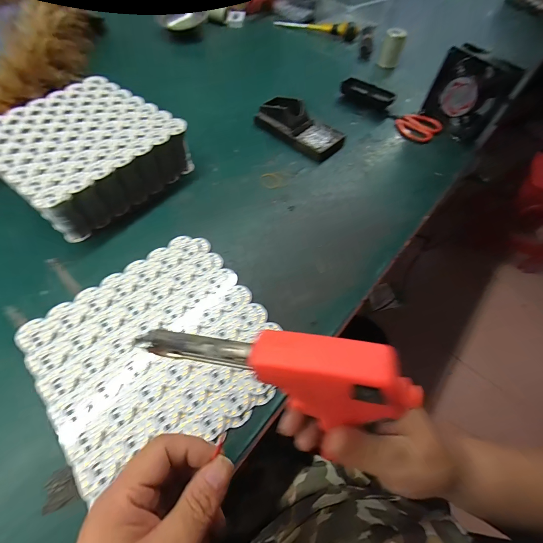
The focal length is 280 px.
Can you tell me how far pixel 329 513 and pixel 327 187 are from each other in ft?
1.393

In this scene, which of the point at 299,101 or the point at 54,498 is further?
the point at 299,101

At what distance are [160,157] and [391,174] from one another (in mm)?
363

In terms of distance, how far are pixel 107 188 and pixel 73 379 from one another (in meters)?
0.233

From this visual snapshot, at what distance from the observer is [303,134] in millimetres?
520

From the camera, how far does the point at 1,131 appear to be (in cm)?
37.6

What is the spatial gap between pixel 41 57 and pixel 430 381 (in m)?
2.044

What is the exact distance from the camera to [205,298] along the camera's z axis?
1.084ft

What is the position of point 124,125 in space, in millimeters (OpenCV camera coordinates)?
(-208, -206, 394)

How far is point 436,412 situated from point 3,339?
195.6 cm

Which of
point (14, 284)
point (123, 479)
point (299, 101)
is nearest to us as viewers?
point (123, 479)

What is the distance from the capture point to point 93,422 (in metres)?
0.259

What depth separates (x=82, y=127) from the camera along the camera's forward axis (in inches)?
15.29

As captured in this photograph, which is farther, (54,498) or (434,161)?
(434,161)

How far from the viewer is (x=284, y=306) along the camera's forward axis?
34.0 centimetres

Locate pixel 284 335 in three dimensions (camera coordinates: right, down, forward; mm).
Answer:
(8, 39, 170)

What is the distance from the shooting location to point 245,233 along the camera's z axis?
397 millimetres

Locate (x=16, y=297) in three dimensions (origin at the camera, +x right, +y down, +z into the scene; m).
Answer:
(-0.299, 0.030, 0.326)

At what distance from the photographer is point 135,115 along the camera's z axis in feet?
1.343

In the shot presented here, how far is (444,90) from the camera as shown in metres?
0.520

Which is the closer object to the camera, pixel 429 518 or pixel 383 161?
pixel 429 518

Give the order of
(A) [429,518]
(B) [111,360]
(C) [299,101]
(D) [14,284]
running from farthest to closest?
(C) [299,101] > (D) [14,284] > (B) [111,360] > (A) [429,518]

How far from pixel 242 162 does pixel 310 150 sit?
4.87 inches
